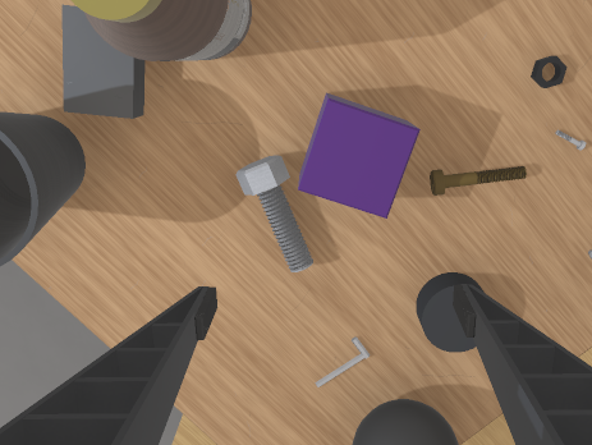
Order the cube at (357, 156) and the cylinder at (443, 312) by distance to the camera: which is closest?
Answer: the cube
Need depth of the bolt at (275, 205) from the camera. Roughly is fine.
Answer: ~14 in
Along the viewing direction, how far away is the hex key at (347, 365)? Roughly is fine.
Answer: ~15 in
